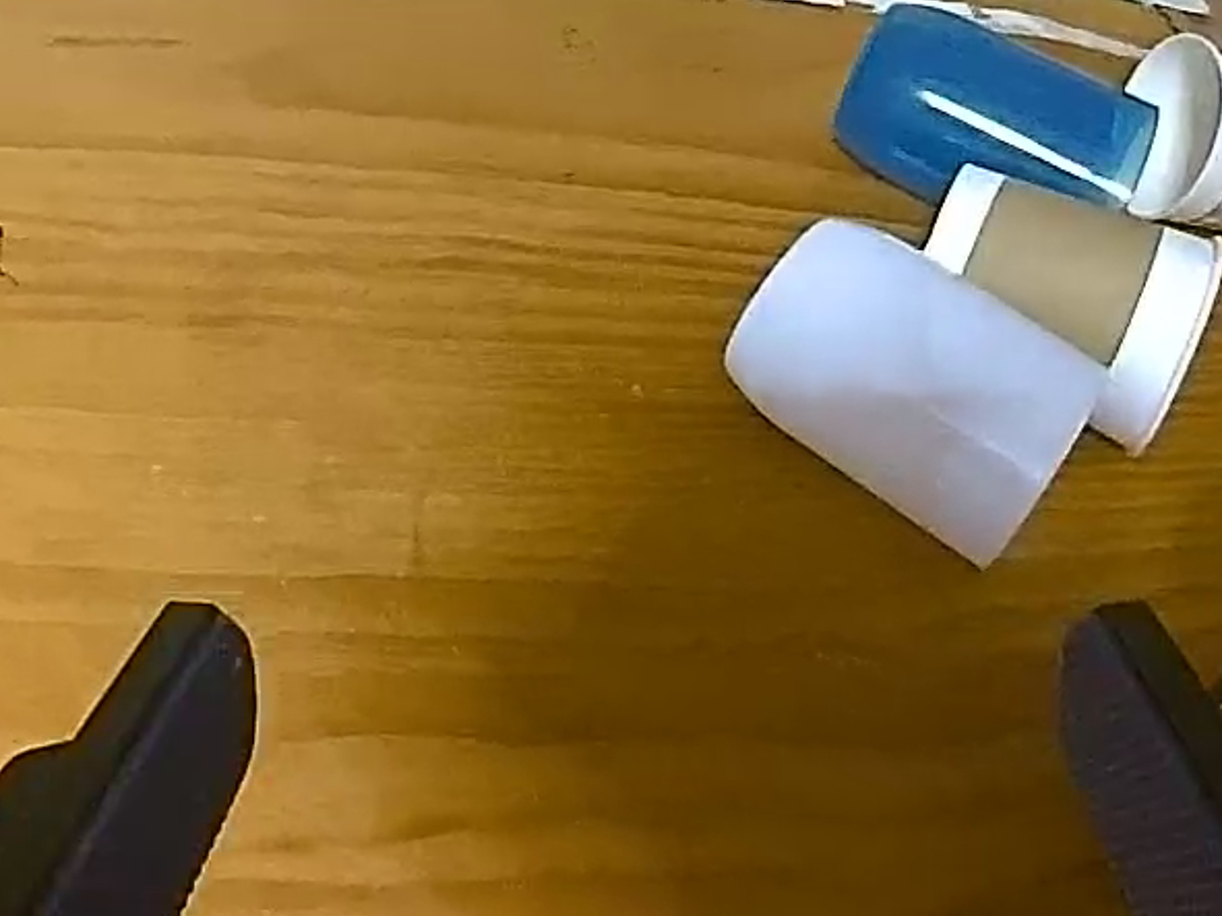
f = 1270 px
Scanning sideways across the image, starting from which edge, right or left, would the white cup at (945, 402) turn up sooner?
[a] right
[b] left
[a] right

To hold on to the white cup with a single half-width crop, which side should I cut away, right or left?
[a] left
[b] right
[a] left

